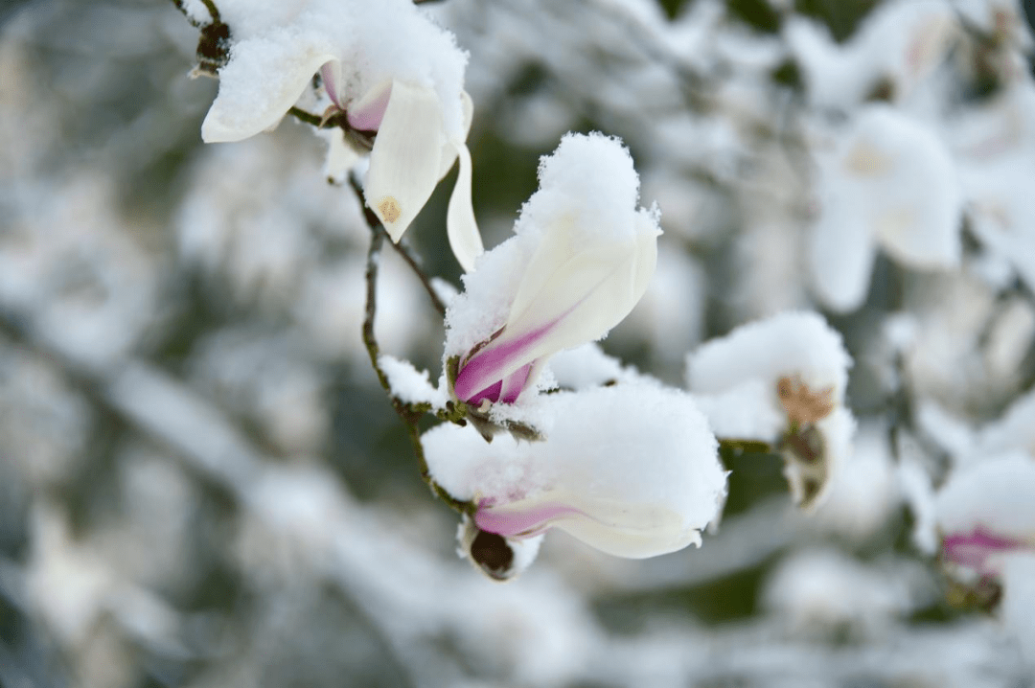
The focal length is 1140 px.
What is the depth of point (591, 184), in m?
0.335
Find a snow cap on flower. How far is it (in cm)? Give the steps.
Position in the image: (591, 470)
Edge pixels: (431, 470), (724, 470)
Size in pixels = 724 − 431 = 293 px
Real size ≈ 9.3 cm
Distance = focal length × real size ÷ size in pixels = 1140 × 9.3 ÷ 293 = 36.2 cm
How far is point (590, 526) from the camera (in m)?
0.359
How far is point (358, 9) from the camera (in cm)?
36.2
